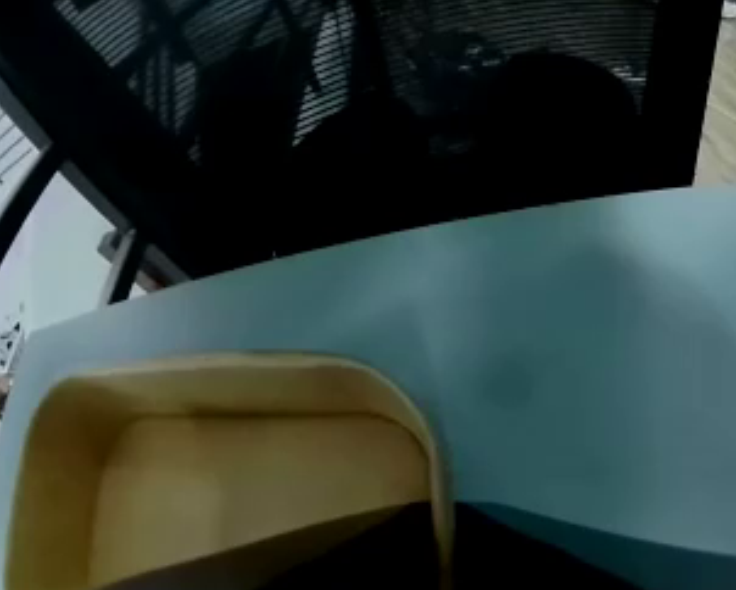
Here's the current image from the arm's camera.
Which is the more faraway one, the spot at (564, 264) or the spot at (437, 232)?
spot at (437, 232)
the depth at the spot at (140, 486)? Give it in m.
0.151
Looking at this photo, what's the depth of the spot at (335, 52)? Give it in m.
0.214
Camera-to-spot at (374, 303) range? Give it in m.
0.164
